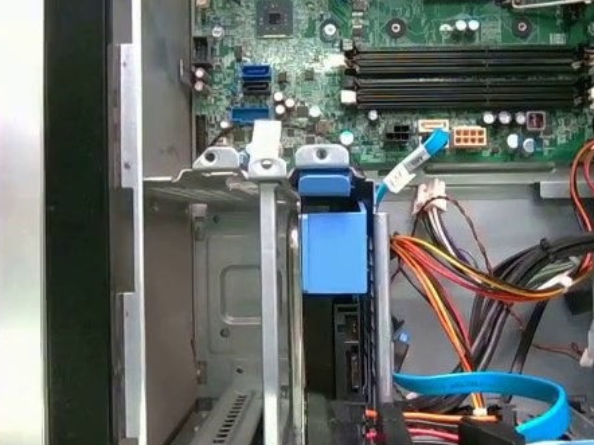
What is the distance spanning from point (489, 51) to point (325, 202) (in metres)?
0.186

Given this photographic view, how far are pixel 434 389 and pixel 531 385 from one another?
0.134 ft

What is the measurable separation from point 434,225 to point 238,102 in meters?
0.134

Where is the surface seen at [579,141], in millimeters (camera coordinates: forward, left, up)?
(302, -167, 48)

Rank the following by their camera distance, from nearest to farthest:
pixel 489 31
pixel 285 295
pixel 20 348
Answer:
pixel 285 295
pixel 489 31
pixel 20 348

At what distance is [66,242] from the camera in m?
0.160

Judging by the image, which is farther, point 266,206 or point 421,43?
point 421,43

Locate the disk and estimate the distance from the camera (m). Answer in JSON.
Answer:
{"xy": [333, 253], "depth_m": 0.171}

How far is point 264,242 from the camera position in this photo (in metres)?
0.176

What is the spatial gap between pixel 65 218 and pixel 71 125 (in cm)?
2.7

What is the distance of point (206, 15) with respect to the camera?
0.315 meters

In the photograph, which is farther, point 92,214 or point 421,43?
point 421,43

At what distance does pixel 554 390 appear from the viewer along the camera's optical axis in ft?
0.552

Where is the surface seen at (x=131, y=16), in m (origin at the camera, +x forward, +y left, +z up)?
(0.166, 0.051, 0.063)

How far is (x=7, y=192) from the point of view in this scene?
34.4 cm

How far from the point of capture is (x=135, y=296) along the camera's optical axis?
0.166m

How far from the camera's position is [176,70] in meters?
0.291

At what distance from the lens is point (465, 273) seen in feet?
0.824
